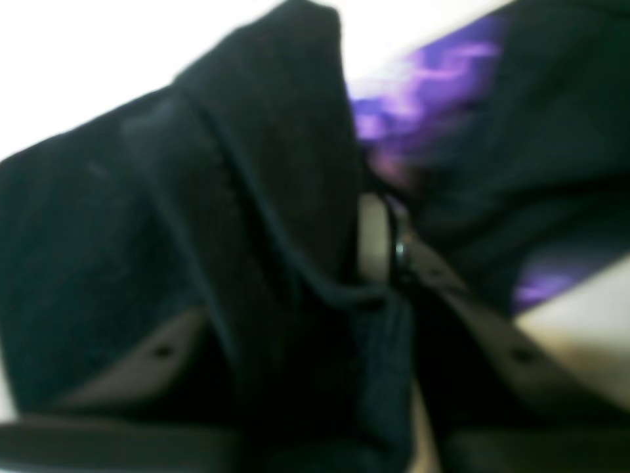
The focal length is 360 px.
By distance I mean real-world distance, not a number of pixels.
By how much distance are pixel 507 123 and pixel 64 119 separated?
0.174m

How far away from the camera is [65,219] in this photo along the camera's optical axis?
144 mm

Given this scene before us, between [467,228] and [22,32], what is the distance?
0.194 m

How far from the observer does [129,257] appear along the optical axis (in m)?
0.142

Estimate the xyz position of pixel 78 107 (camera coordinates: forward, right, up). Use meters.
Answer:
(0.152, -0.095, 0.052)

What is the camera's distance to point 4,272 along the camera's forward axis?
5.81 inches

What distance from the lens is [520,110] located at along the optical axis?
0.129 meters

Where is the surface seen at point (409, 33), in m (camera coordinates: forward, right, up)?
(0.134, 0.036, 0.077)

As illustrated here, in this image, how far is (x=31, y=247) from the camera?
0.145 m

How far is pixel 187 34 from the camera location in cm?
14.8

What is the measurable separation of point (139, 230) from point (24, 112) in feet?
0.235

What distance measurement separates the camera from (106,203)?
0.464ft

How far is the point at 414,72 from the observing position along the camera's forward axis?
13.0cm

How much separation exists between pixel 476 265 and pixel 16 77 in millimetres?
201

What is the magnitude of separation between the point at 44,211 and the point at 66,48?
66 millimetres

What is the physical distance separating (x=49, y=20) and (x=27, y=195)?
71 millimetres

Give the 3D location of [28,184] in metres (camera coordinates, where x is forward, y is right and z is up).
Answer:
(0.145, -0.109, 0.020)

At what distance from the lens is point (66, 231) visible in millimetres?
144
